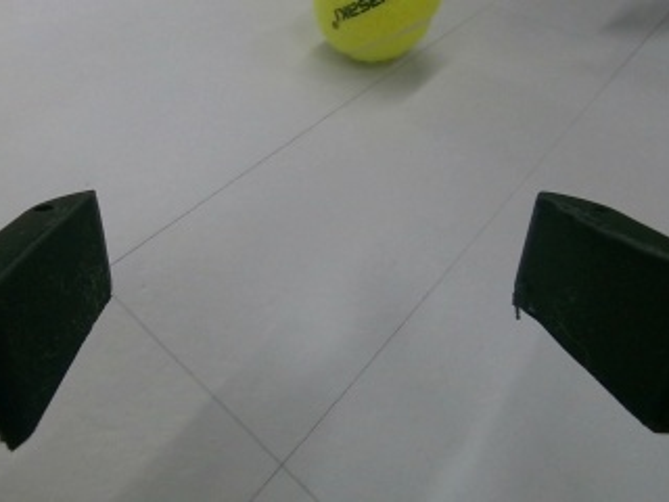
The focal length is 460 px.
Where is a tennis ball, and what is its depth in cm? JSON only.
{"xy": [371, 28], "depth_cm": 22.1}
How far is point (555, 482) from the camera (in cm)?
12.0
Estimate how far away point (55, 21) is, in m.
0.28
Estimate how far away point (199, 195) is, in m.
0.19
